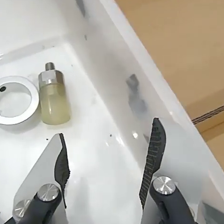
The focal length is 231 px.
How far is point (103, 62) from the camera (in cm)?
19.5
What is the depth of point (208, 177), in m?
0.122
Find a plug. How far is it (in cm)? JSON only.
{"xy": [54, 100], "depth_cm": 20.2}
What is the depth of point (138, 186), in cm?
20.4
